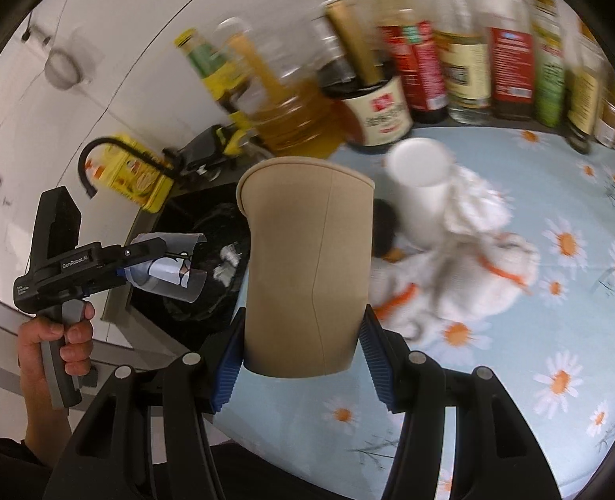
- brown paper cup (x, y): [305, 267]
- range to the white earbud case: no white earbud case in view
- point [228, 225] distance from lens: 52.7 centimetres
